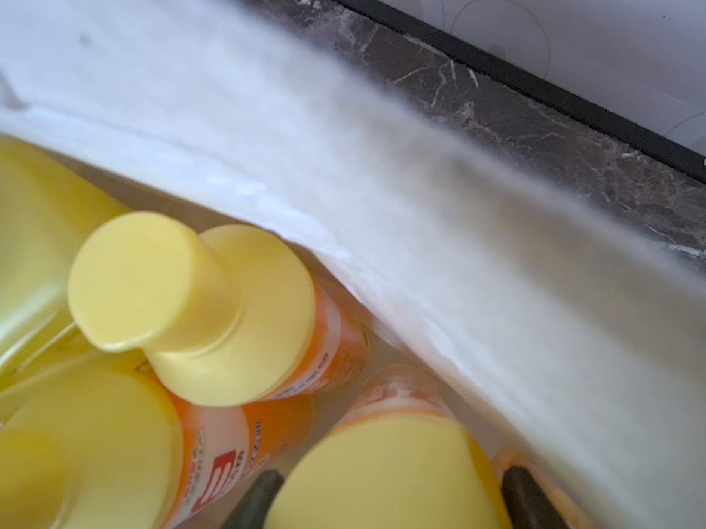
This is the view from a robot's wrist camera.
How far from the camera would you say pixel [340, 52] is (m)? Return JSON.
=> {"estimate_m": 0.39}
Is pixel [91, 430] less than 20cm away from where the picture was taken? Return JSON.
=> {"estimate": true}
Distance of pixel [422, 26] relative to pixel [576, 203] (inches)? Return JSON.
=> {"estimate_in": 9}
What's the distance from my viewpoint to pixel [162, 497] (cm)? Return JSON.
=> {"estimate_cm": 12}
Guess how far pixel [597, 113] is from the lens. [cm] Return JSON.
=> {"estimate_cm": 35}
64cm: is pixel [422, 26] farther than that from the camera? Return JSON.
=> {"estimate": false}
